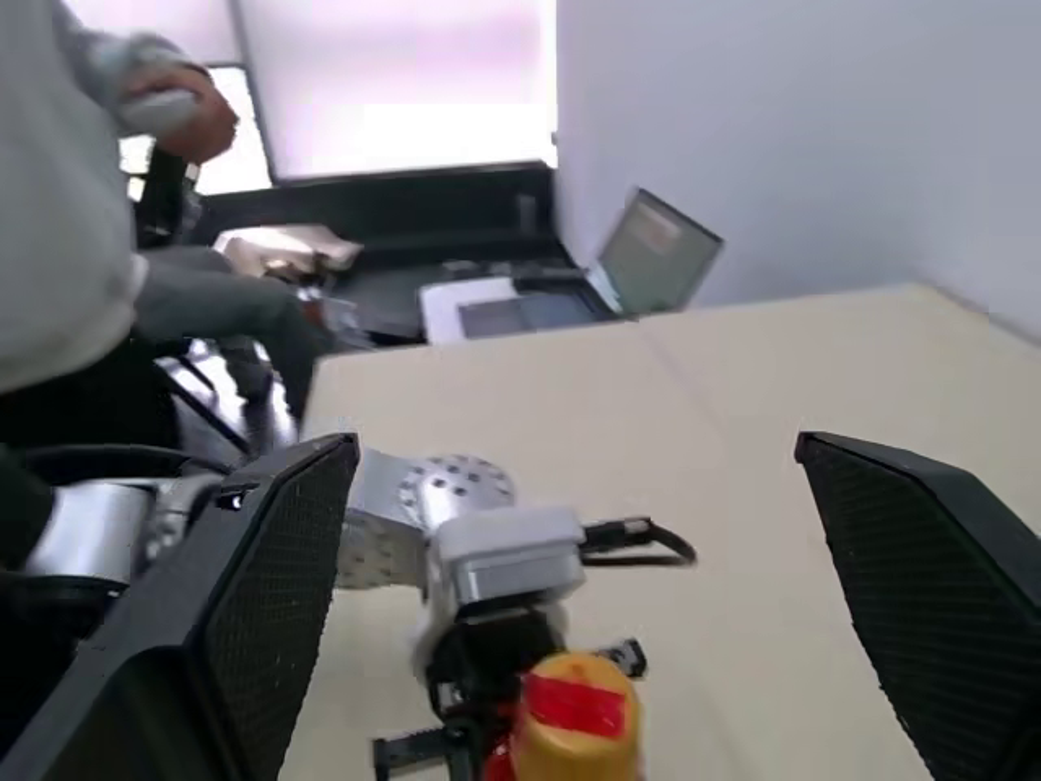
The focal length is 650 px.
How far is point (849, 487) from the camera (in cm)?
9.0
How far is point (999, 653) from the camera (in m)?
0.062
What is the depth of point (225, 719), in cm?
6.0
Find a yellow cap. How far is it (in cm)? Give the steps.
Pixel: (576, 731)
Edge pixels: (518, 716), (640, 716)
Apparent size = 640 - 518 = 122 px
True size: about 3.0 cm
Depth = focal length * true size / apparent size = 650 * 3.0 / 122 = 16.0 cm
